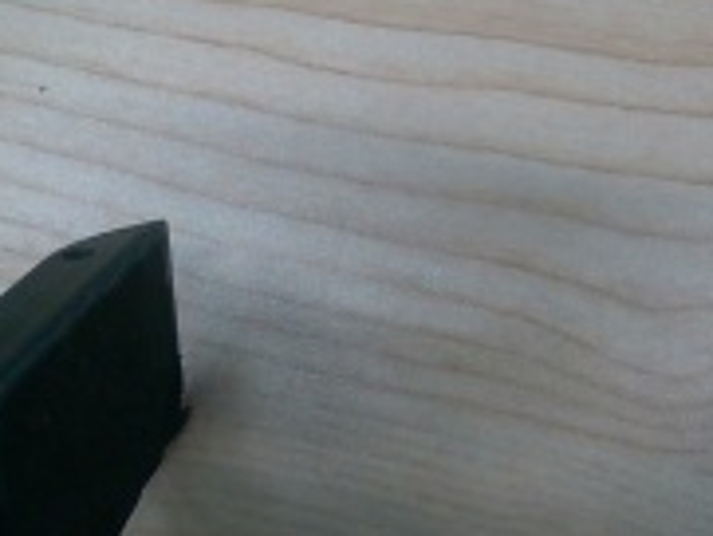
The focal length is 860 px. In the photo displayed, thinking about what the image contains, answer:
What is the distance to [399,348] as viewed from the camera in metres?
0.10

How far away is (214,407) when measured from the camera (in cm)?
10.4

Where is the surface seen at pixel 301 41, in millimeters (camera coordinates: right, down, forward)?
(-8, -34, 127)

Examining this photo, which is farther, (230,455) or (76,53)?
(76,53)

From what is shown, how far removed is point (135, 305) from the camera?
3.15 inches

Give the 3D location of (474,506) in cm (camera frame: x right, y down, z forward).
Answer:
(1.3, 2.7, 9.6)

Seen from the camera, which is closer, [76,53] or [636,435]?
[636,435]

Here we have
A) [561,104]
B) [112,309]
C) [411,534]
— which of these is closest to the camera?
[112,309]

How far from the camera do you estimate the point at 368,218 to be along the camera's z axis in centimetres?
11.3

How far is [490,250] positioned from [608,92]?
3.0cm

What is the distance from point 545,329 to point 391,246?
0.88 inches

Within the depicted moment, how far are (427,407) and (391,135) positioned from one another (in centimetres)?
3.9

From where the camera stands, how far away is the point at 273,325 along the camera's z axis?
0.11m

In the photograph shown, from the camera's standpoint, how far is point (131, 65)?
12.7 cm

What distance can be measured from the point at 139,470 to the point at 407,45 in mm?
72

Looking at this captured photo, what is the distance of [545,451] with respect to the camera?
0.10m

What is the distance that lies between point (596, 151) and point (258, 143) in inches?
1.83

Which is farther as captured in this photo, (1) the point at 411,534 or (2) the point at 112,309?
(1) the point at 411,534

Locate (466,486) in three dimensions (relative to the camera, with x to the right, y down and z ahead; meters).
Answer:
(0.013, 0.025, 0.097)

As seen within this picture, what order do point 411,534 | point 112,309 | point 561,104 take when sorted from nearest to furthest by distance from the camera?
point 112,309 → point 411,534 → point 561,104

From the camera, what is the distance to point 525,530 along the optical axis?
9.5 cm

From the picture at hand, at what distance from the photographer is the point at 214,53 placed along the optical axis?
12.7cm

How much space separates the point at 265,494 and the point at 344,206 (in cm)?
3.8
